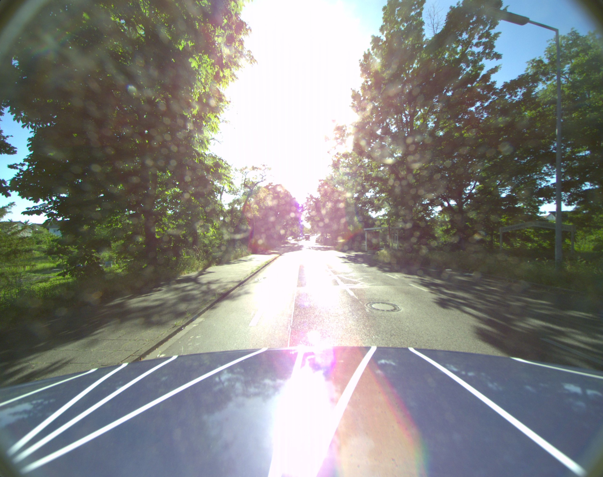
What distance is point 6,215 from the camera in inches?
349

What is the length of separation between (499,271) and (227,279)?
35.2 feet

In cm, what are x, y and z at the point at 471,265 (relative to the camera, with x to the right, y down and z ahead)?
(771, 110, 966)

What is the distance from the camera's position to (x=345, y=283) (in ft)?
25.7

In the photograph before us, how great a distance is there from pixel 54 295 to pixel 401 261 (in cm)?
1358

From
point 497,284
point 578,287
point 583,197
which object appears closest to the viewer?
point 578,287

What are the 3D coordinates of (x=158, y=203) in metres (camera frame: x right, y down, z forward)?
(-7.78, -2.02, 11.40)

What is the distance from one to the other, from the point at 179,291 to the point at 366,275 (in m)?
7.37

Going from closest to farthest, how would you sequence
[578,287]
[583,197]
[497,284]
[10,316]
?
[10,316], [578,287], [497,284], [583,197]

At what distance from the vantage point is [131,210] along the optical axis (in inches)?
307

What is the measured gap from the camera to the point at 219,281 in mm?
8294

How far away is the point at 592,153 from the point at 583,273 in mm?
5862

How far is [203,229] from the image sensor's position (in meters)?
12.1

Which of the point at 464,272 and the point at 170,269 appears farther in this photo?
the point at 170,269

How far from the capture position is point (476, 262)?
934 cm

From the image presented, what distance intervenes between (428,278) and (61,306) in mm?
11102

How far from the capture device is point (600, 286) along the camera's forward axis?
17.4 ft

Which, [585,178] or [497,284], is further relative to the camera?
[585,178]

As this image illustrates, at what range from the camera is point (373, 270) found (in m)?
11.0

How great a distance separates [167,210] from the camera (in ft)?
37.7

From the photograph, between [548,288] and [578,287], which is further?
[548,288]

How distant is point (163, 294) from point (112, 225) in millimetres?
6283

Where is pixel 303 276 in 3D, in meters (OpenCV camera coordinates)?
(0.04, 1.57, 9.45)
